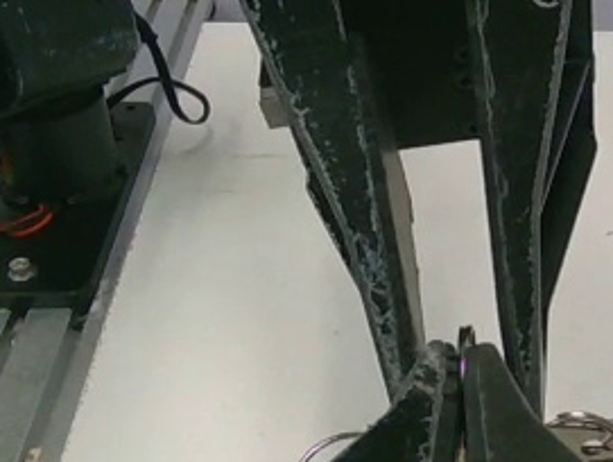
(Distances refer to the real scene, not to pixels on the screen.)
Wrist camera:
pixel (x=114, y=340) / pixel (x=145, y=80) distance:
217 mm
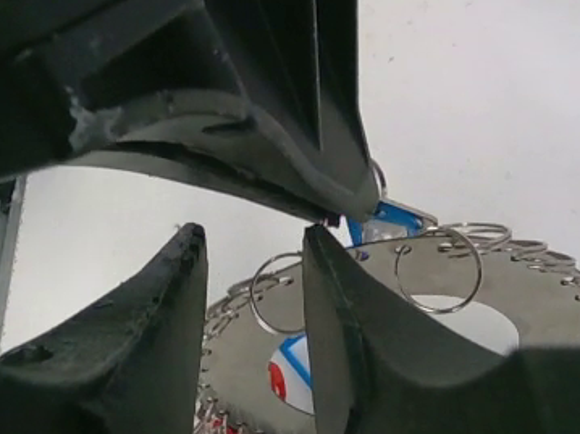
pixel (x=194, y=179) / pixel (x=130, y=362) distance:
62 mm
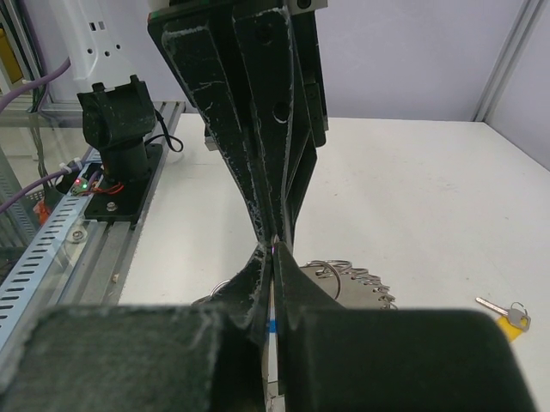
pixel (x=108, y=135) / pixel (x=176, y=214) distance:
131 mm
